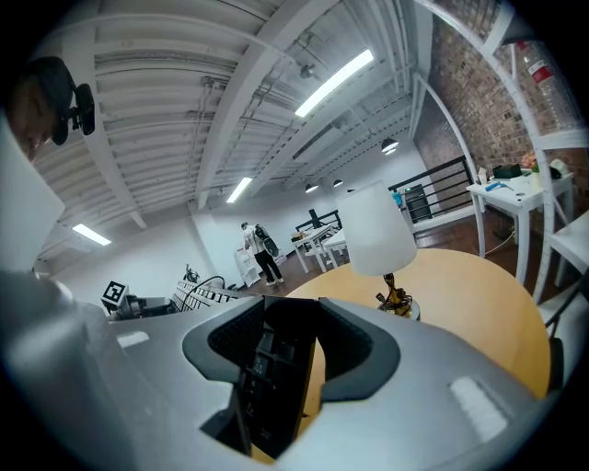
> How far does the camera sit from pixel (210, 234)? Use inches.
The depth is 145.1 inches.
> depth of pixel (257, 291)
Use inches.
It's about 126.6 inches away.
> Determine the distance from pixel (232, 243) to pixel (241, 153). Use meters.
2.591 meters
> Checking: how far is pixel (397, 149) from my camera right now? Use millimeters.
Maybe 3904 millimeters.
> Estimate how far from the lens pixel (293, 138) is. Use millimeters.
Its depth is about 2924 millimeters.
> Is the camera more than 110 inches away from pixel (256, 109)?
no
